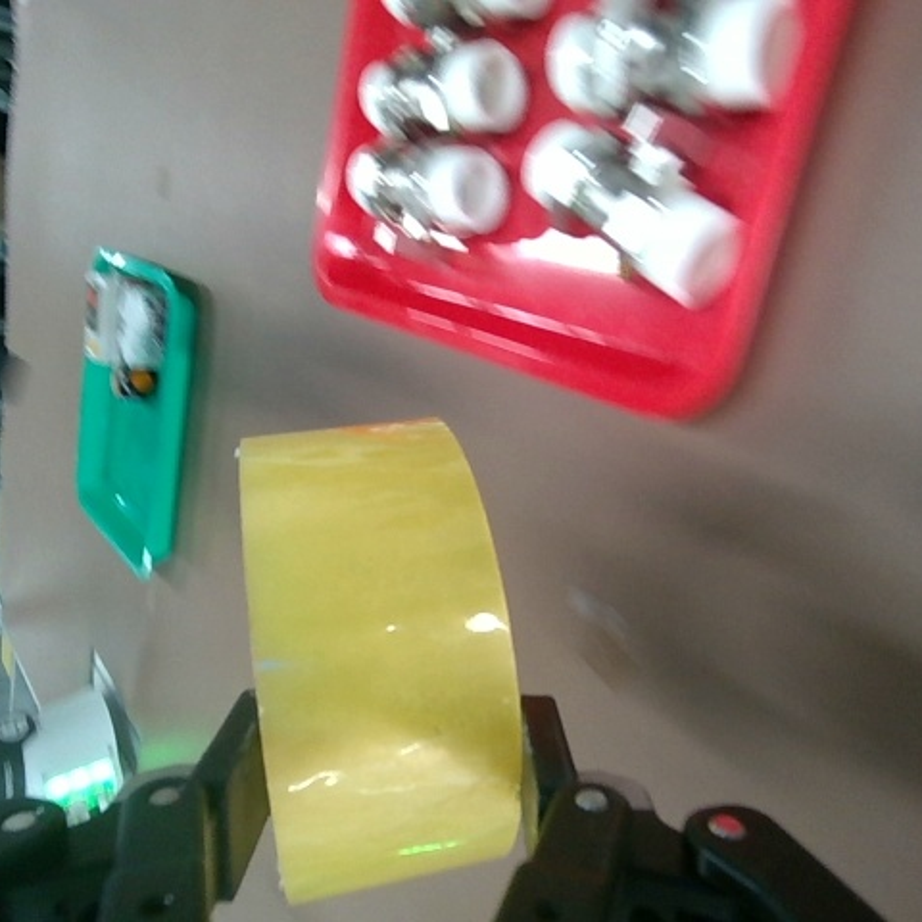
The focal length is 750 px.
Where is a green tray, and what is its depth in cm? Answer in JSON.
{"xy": [129, 456], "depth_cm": 88.9}
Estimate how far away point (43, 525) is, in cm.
120.0
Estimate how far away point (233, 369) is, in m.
0.685
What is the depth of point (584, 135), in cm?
33.6
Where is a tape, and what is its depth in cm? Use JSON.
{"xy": [381, 629], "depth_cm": 13.6}
